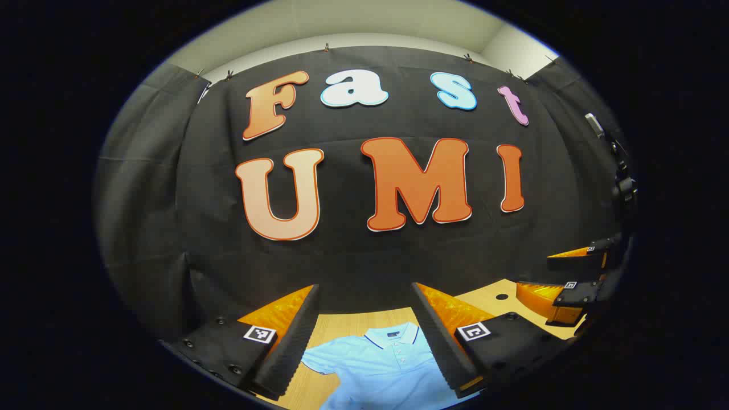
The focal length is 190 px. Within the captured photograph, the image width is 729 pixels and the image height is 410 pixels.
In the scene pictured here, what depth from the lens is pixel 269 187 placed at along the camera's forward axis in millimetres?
553

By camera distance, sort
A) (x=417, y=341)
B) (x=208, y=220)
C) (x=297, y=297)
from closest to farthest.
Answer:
(x=297, y=297) < (x=417, y=341) < (x=208, y=220)

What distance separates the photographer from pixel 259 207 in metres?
0.552

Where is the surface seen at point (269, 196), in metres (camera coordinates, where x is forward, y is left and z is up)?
(0.554, 0.318, 0.050)

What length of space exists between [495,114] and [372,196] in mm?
739

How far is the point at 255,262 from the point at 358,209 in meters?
0.450

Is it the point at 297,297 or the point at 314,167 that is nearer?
the point at 297,297

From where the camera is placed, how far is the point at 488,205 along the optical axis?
22.90 inches

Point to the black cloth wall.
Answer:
(353, 255)

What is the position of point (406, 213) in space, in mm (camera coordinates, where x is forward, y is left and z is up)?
(577, -138, -17)

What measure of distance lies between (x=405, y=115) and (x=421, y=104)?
100 millimetres

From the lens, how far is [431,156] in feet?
1.823

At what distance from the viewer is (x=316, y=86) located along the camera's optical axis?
0.554 m

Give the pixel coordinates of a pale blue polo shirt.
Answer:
(388,364)

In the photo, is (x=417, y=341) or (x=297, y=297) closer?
(x=297, y=297)

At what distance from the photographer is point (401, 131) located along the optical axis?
1.830 ft

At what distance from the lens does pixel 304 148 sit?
550 millimetres

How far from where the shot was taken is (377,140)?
55.1cm

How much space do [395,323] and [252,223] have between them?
64.4 cm
